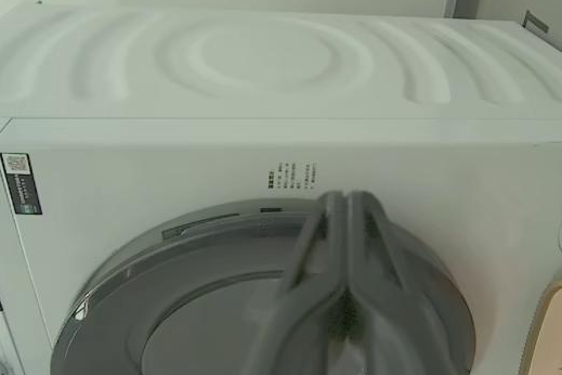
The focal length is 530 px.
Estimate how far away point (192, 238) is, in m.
0.473
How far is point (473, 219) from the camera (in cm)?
53.1
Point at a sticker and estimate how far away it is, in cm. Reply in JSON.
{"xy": [17, 169], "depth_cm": 46.7}
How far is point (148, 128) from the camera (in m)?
0.478
